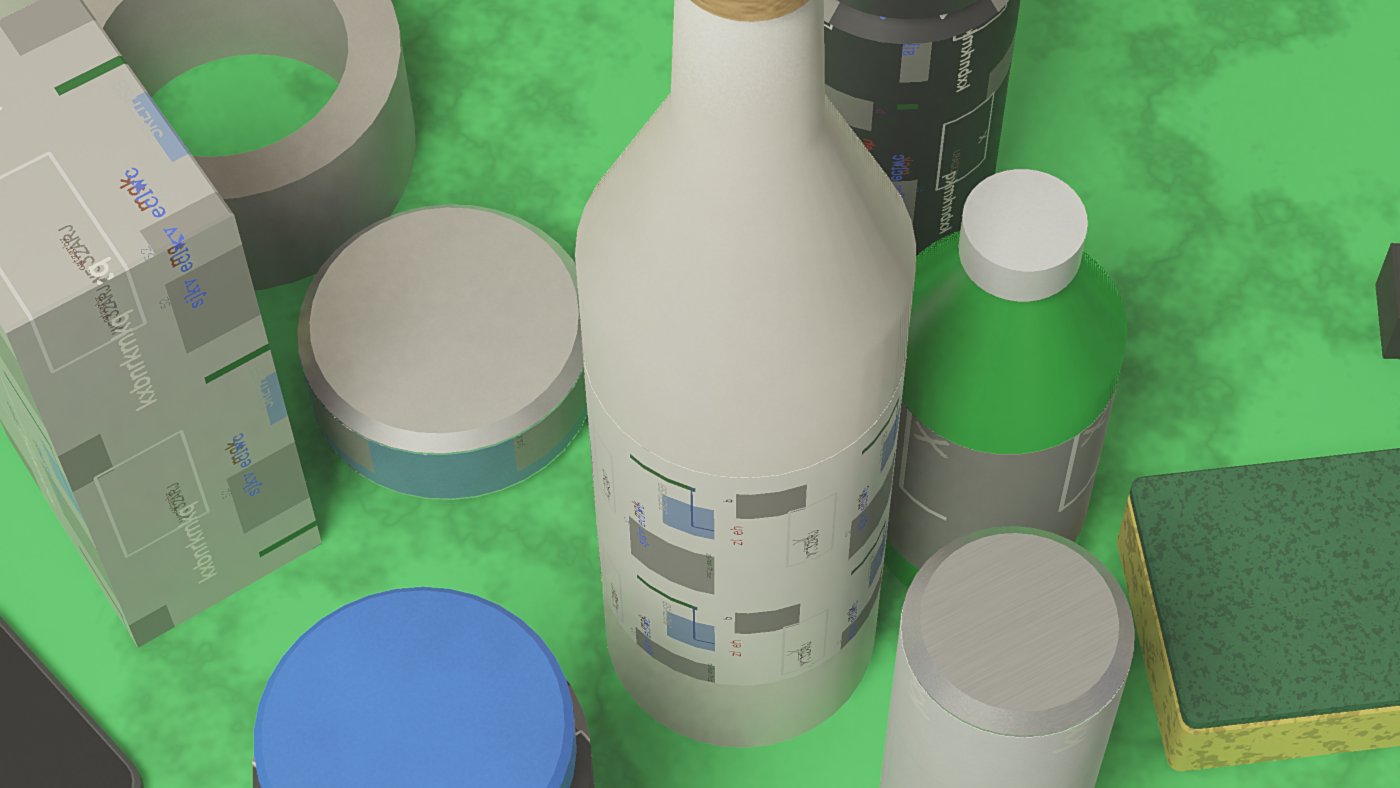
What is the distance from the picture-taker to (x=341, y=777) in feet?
1.891

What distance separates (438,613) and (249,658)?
175mm

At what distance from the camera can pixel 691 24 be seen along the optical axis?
520mm

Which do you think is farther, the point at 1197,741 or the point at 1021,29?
the point at 1021,29

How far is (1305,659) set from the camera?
2.347 feet

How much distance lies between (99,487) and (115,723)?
90 millimetres

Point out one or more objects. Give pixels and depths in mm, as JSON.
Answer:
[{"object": "box", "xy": [133, 336], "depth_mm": 647}, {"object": "bottle", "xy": [1004, 373], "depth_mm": 667}]

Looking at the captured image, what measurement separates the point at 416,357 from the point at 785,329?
21.6 cm

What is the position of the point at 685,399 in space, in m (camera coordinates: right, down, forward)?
(-0.003, 0.001, 0.588)

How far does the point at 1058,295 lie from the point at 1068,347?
1.5cm

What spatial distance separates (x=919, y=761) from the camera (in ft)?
2.092

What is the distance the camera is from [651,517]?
2.111 ft

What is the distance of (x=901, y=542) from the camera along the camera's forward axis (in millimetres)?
749

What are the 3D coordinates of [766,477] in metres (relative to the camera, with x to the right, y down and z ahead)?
(0.015, 0.019, 0.613)

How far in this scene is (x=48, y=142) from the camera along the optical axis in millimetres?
644

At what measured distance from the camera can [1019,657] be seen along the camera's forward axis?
23.88 inches

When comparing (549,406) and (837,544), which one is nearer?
(837,544)
